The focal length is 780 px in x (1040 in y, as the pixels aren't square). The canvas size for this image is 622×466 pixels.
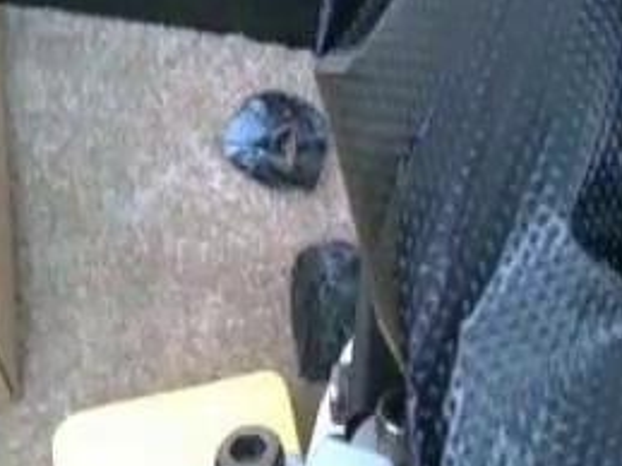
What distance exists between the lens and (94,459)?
37.3 cm

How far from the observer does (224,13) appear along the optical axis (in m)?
0.50

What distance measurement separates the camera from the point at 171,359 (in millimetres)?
428

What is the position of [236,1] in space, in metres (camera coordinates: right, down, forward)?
(-0.044, -0.109, 0.496)

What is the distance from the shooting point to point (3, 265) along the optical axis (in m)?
0.41

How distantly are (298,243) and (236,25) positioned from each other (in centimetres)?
12.0

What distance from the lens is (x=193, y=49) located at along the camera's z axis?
509mm

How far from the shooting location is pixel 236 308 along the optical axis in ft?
1.46

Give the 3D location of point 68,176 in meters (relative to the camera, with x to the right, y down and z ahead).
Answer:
(-0.136, -0.024, 0.464)

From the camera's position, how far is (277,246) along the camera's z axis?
1.517 ft

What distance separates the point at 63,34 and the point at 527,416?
46.5 centimetres

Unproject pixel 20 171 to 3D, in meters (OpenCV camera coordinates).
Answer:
(-0.161, -0.026, 0.462)

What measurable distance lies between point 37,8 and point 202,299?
0.598 feet

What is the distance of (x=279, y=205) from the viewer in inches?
18.64

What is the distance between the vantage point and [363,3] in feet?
0.36
